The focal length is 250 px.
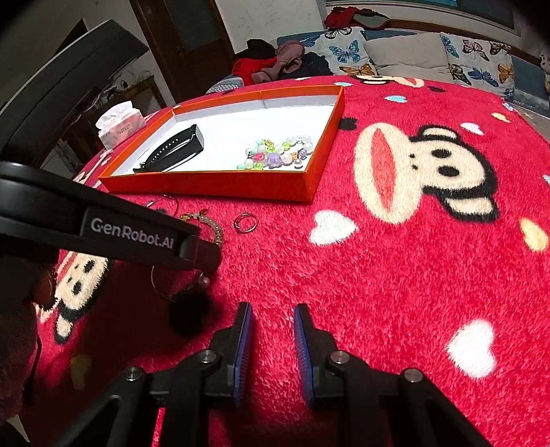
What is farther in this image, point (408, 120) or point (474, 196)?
point (408, 120)

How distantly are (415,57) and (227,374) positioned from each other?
185.3cm

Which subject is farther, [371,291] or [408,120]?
[408,120]

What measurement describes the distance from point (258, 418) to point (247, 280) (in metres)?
0.083

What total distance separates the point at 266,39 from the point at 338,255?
7.016 feet

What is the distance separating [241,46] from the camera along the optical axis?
170.5 centimetres

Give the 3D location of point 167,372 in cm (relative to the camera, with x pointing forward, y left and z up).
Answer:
(6.8, 3.8, -5.1)

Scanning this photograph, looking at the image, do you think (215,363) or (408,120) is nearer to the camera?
(215,363)

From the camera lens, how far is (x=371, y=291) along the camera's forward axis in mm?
122

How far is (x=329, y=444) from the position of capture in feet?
0.232

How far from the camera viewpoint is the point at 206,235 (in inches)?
7.37

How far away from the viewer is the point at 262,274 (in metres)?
0.149

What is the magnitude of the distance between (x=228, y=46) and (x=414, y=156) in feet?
7.244

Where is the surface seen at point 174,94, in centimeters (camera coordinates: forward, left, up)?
(224.4, 107.6, 142.9)

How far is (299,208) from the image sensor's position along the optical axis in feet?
0.598

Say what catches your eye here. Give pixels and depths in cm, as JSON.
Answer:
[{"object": "black pompom earring", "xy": [190, 312], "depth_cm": 13.9}, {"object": "tray", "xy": [211, 186], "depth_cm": 20.7}]

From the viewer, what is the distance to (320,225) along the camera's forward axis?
16.6 centimetres

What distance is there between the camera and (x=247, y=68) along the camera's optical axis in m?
1.286
